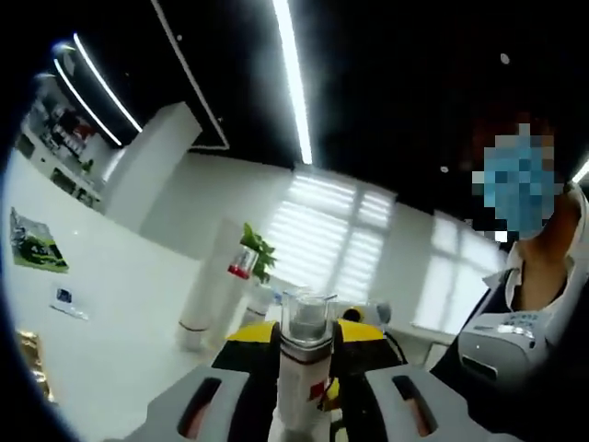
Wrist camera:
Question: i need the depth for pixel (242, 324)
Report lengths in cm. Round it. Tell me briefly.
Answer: Pixel (242, 324) sits 25 centimeters from the camera.

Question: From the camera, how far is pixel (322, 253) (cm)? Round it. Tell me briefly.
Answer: In camera coordinates, pixel (322, 253) has a depth of 260 centimeters.

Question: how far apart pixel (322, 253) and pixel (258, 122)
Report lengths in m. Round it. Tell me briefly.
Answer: The direct distance between pixel (322, 253) and pixel (258, 122) works out to 2.15 meters.

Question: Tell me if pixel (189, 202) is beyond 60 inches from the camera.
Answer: Yep

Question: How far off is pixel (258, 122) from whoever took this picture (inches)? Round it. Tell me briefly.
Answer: Pixel (258, 122) appears at a camera distance of 101 inches.

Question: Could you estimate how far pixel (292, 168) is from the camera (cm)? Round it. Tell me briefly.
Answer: Pixel (292, 168) is at a depth of 311 centimeters.

